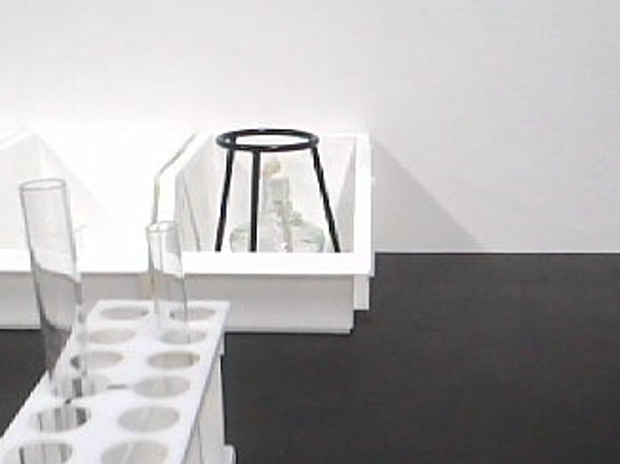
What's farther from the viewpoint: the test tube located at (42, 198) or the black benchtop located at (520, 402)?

the black benchtop

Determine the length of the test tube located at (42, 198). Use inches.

My estimate is 3.4 in.

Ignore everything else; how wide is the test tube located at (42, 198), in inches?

0.7 in or so.

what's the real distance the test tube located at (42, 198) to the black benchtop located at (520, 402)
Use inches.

That's roughly 13.6 in.

